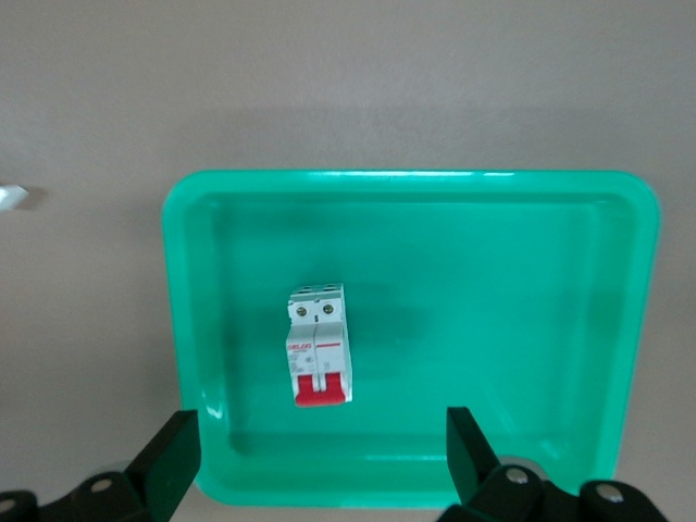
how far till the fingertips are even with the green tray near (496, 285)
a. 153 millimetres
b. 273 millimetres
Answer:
a.
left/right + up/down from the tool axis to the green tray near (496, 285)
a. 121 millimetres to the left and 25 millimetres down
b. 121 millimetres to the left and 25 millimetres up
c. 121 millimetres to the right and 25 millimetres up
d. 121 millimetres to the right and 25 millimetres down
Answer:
c.
